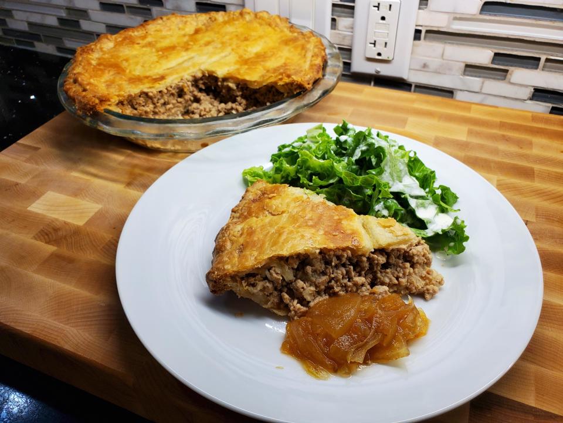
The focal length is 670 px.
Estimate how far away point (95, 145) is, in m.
0.583
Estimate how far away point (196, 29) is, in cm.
66.3
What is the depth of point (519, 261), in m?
0.430
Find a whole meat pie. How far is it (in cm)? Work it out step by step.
Pixel: (194, 66)
Endpoints: (64, 81), (325, 53)
Span in the image = sqrt((325 - 64)^2 + (81 - 53)^2) = 262 px
True span ≈ 24.0 cm
Depth = focal length * true span / span in the image = 670 * 24.0 / 262 = 61.4 cm
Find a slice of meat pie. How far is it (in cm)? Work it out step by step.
Pixel: (313, 251)
Endpoints: (216, 242), (431, 262)
Span in the image = sqrt((431 - 216)^2 + (262 - 242)^2) = 216 px
True span ≈ 13.8 cm
Depth = focal length * true span / span in the image = 670 * 13.8 / 216 = 42.8 cm
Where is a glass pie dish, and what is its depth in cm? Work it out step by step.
Pixel: (207, 126)
Endpoints: (82, 121), (333, 86)
Span in the image = sqrt((333 - 82)^2 + (121 - 86)^2) = 253 px
True span ≈ 20.0 cm
Depth = focal length * true span / span in the image = 670 * 20.0 / 253 = 53.0 cm
